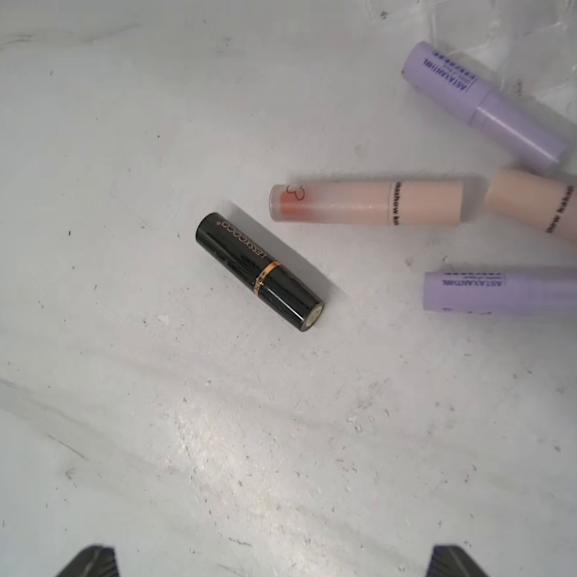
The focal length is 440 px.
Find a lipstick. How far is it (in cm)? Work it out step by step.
Position in the image: (278, 288)
Endpoints: (200, 223), (317, 319)
Span in pixels = sqrt((317 - 200)^2 + (319 - 223)^2) = 151 px
Real span ≈ 8.0 cm
Distance = focal length * real span / span in pixels = 440 * 8.0 / 151 = 23.3 cm
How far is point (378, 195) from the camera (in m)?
0.20
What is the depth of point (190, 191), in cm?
26.6
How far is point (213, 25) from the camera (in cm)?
26.8
